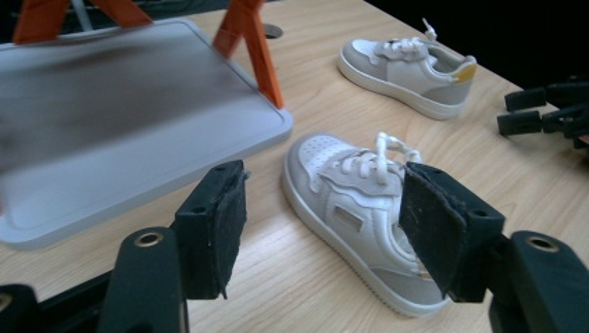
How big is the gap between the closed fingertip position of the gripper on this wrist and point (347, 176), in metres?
0.093

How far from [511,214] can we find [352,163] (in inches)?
7.13

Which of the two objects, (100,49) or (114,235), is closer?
(114,235)

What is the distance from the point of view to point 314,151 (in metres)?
0.239

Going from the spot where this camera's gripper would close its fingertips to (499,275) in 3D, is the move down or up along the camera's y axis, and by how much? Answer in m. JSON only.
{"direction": "down", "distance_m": 0.017}

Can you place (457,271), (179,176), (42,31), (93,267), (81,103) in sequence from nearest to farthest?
(457,271), (93,267), (179,176), (81,103), (42,31)

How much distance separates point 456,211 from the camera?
0.246 feet

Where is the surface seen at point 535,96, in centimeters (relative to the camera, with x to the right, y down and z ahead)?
(29.0, -8.5, 36.0)

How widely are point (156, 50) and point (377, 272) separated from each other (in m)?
0.340

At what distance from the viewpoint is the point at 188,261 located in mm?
72

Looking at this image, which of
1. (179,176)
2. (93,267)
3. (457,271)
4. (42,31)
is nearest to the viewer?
(457,271)

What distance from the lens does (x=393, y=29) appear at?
51.2 centimetres

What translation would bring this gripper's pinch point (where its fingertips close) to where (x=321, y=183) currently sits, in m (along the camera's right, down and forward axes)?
(0.010, 0.005, 0.102)

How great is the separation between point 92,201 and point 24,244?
0.146 feet

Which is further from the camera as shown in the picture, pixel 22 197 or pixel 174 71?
pixel 174 71

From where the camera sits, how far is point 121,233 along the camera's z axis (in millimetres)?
216

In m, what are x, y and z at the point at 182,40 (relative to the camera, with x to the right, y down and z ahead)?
(-0.141, -0.158, 0.376)

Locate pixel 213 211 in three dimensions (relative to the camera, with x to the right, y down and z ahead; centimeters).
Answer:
(-2.0, 1.1, 7.4)

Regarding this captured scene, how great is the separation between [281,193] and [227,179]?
0.171m

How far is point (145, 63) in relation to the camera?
1.103ft

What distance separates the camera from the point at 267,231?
9.17 inches

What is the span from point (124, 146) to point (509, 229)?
0.342 metres

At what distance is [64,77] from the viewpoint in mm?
303

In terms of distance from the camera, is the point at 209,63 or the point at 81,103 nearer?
the point at 81,103

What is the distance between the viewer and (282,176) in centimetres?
25.2

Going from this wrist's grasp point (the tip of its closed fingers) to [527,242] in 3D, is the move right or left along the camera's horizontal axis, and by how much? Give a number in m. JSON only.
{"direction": "right", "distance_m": 0.040}

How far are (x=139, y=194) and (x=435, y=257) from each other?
0.699ft
